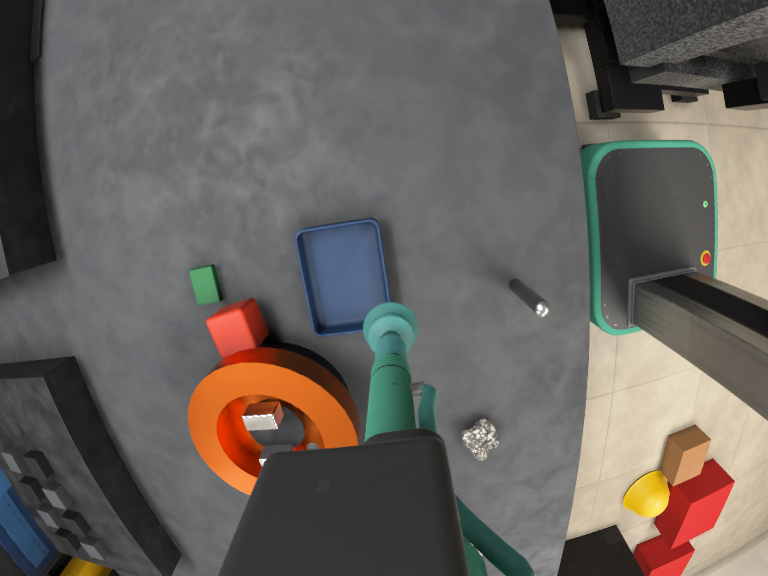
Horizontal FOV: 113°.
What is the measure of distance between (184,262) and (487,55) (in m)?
0.43

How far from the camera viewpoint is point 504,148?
0.40m

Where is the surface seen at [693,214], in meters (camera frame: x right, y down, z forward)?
(0.899, -0.214, 0.872)

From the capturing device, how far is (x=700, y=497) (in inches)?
49.16

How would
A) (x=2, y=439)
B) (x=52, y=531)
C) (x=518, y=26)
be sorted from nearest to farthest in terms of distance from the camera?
(x=518, y=26), (x=2, y=439), (x=52, y=531)

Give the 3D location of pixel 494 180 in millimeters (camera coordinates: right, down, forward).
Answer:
(121, -118, 405)

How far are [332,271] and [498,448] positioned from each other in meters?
0.33

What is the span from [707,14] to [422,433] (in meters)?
0.67

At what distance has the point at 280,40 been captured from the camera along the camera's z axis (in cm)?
36.5

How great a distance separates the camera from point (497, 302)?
44.1 centimetres

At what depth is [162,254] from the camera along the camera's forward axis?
1.416 feet

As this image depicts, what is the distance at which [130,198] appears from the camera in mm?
413

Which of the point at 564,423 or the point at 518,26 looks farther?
the point at 564,423

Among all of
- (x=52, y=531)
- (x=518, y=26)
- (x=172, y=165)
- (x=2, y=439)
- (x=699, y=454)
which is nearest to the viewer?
(x=518, y=26)

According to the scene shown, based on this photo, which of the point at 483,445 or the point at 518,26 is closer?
the point at 518,26

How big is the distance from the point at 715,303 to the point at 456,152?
766 millimetres

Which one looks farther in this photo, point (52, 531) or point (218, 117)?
point (52, 531)

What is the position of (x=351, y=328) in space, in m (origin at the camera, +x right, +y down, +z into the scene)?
(-0.036, 0.045, 0.432)

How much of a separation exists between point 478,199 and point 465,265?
7.5cm

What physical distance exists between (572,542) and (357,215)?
2.01 m

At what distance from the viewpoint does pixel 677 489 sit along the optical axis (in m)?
1.37

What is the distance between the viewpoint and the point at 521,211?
41.3 centimetres

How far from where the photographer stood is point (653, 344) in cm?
125.8
